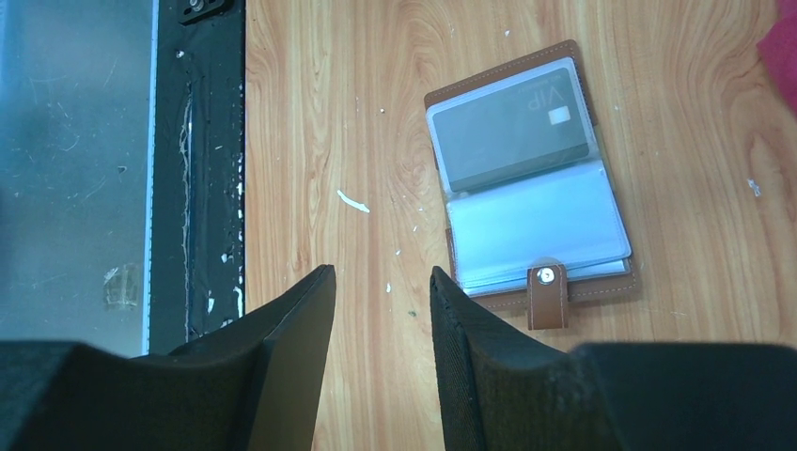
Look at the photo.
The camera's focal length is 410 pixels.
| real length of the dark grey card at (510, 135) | 8 cm |
